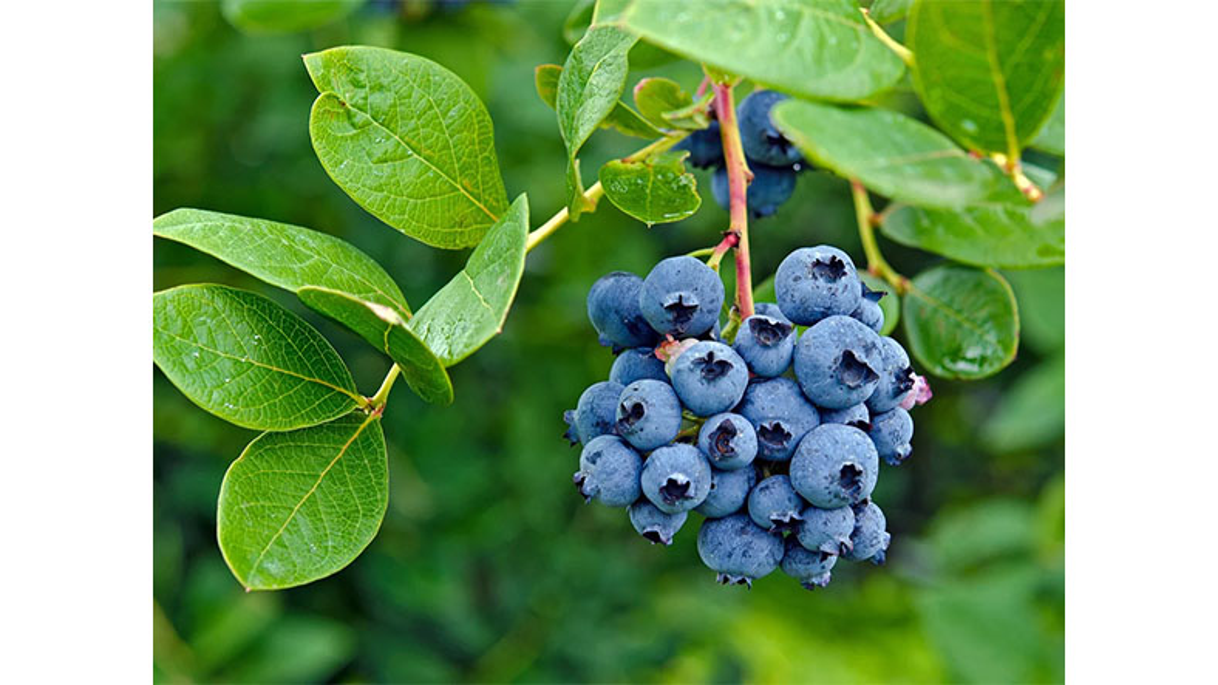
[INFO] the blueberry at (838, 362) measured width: 1.6 centimeters
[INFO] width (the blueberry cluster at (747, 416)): 5.7 centimeters
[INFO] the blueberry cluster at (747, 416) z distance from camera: 27.6 centimeters
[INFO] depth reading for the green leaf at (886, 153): 24.1 centimeters
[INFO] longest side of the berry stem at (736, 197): 4.3 centimeters
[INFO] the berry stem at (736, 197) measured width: 0.3 centimeters
